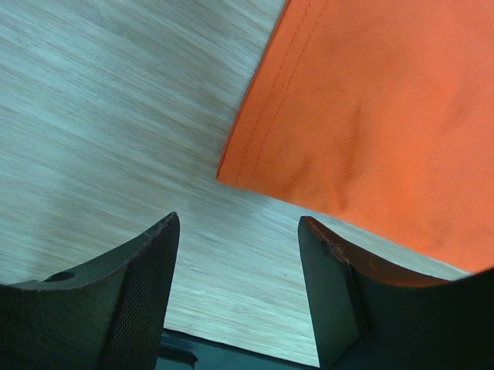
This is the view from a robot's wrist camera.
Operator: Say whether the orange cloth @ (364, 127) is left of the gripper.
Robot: no
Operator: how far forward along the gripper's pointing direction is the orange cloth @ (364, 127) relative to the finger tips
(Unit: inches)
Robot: approximately 2 inches
